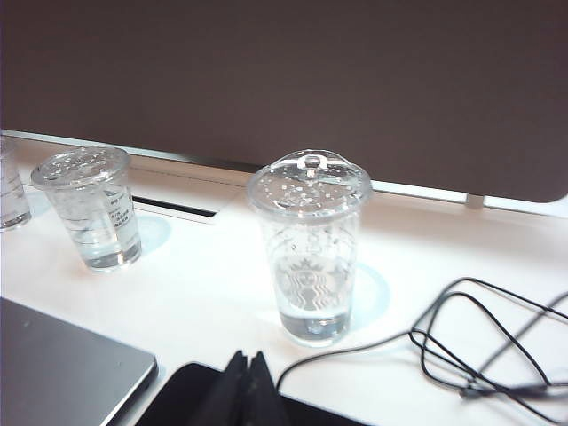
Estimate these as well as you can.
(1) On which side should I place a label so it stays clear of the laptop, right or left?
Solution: Right.
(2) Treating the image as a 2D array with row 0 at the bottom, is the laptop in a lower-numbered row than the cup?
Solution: Yes.
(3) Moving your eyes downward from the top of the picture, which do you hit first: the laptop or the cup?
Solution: The cup.
